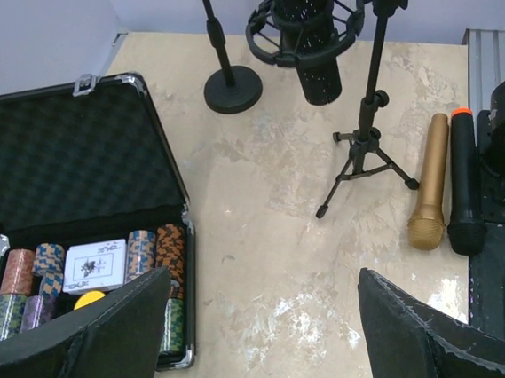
Prompt: To push the black mic seen at [310, 44] toward the gold mic seen at [428, 220], which side of the black mic seen at [310, 44] does my hand go on, left or right, from the camera's view?
Response: left

Prompt: If someone at the camera is told to take the leftmost of the two, which do they pick, the gold mic seen at [428, 220] or the black mic seen at [310, 44]?
Response: the black mic

Prompt: If you convert top-origin pixel y to y-up coordinates using y' = height - y, which has the smaller y', the black mic seen at [310, 44] or the gold mic seen at [428, 220]?
Response: the gold mic

Prompt: Looking from the bottom of the picture upward, is the gold mic seen at [428, 220] seen earlier than the black mic seen at [310, 44]?
Response: yes

